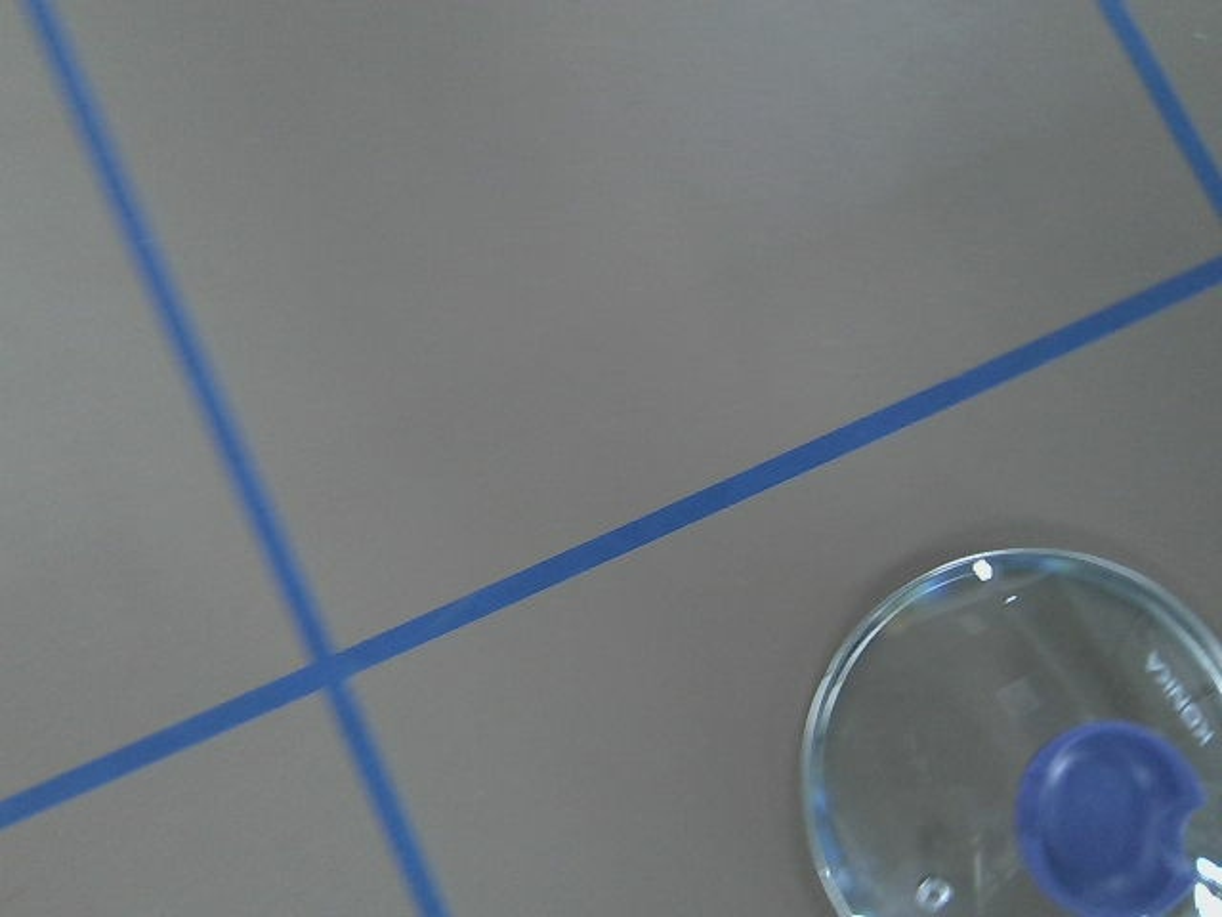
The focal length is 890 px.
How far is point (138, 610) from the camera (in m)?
0.338
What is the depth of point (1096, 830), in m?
0.276
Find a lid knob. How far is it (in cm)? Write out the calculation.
Location: (1110, 793)
Edge pixels: (1016, 819), (1188, 819)
Apparent span = 1188 - 1016 = 172 px
Physical span ≈ 5.4 cm
Depth = focal length × physical span / apparent span = 890 × 5.4 / 172 = 27.9 cm
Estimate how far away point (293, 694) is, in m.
0.335
